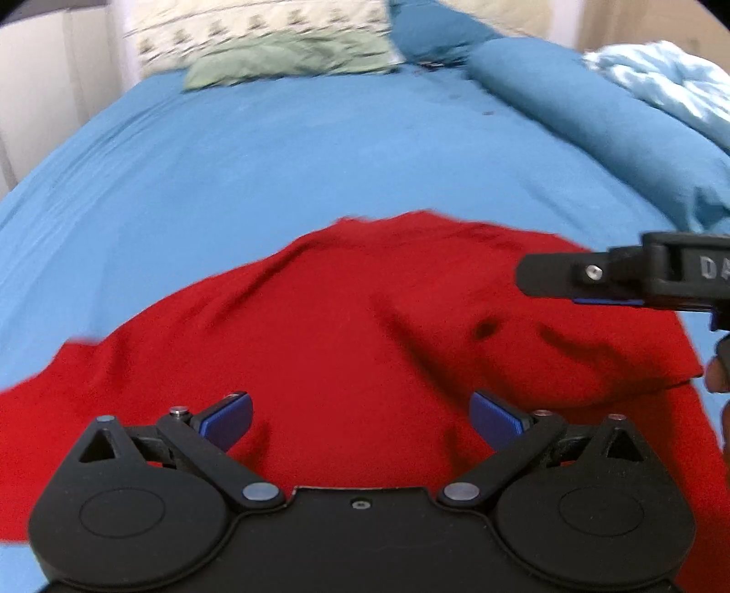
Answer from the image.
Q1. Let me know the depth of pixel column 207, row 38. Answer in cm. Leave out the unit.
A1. 86.3

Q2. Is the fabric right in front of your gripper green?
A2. No, it's red.

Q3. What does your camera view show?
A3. It shows a red piece of fabric spread on a blue-covered bed, with my black gripper in the foreground.

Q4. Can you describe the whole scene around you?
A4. I'm looking over a bed covered in blue fabric, with a red cloth item lying rumpled across it in front of my gripper. Pillows or folded fabrics in blue, pale green and cream are at the far end, and a blue roll of bedding runs along the right side with a blue and white cloth on it. Part of another black device is visible at the right edge.

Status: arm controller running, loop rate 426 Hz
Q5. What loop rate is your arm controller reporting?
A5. 426 Hz

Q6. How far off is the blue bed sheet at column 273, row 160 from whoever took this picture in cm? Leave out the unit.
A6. 39.7

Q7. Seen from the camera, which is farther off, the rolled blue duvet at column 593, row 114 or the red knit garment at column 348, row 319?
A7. rolled blue duvet

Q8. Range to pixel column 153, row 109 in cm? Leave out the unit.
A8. 59.7

